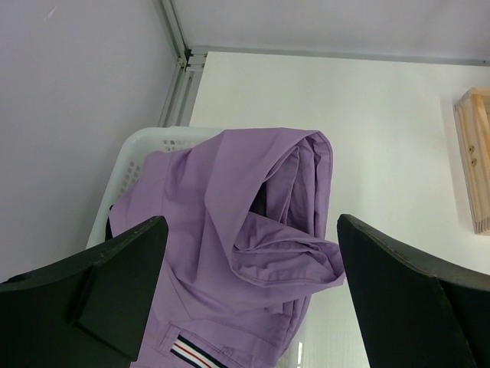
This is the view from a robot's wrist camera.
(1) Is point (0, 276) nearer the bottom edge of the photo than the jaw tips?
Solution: Yes.
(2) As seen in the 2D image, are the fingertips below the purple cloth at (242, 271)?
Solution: No.
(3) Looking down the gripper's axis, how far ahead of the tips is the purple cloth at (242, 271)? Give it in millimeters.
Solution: Along the gripper's pointing direction, the purple cloth at (242, 271) lies ahead of the fingertips by 28 millimeters.
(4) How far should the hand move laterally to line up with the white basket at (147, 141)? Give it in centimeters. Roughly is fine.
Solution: Measured left/right from the fingertips, the white basket at (147, 141) sits 15 centimeters to the left.
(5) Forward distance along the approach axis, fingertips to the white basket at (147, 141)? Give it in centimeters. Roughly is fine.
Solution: The axial distance from the jaws to the white basket at (147, 141) is 25 centimeters.
